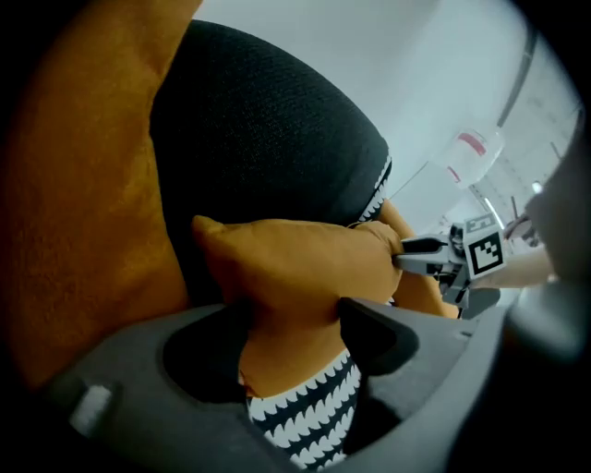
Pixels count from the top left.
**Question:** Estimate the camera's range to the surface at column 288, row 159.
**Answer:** 0.146 metres

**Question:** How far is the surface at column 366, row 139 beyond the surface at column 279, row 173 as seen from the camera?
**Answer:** 0.052 metres

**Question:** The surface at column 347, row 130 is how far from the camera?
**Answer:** 0.170 metres

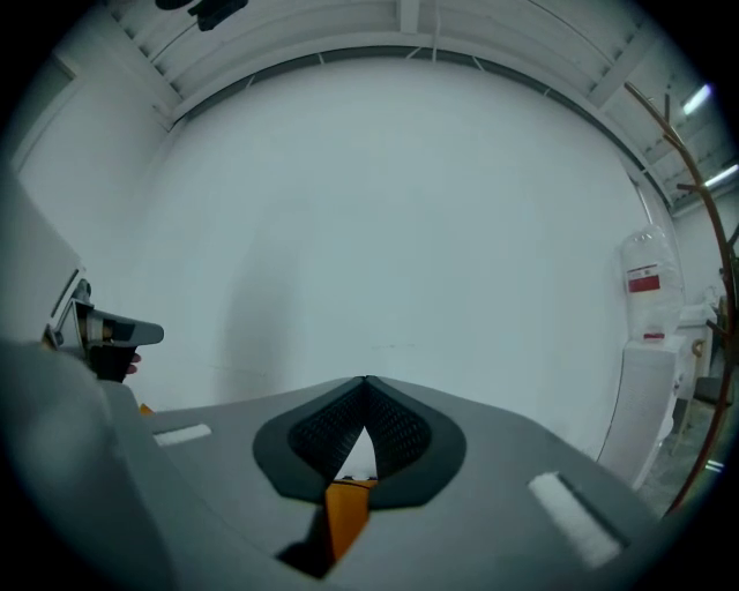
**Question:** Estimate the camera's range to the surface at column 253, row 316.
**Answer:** 0.414 metres

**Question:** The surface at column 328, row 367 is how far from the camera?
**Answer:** 0.384 metres

